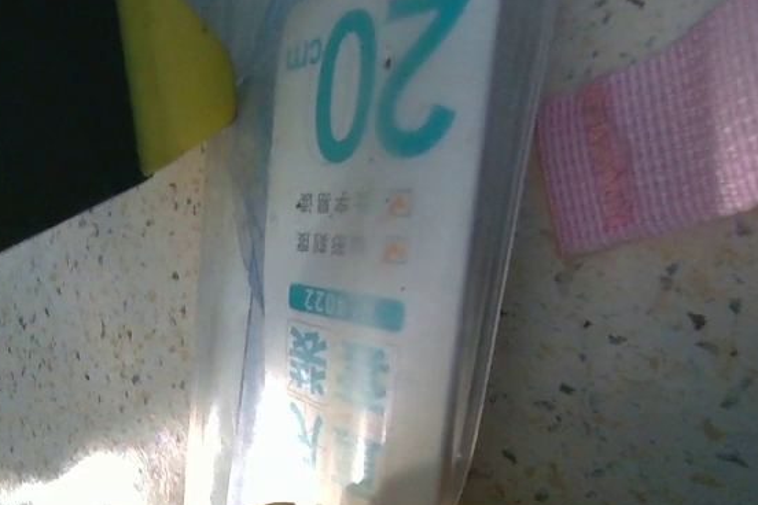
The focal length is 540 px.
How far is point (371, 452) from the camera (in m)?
0.09
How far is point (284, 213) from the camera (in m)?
0.10
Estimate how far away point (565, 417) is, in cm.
8.9
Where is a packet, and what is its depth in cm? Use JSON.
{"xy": [367, 271], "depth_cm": 8.9}
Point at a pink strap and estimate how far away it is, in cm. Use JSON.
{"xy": [683, 133], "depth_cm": 7.7}
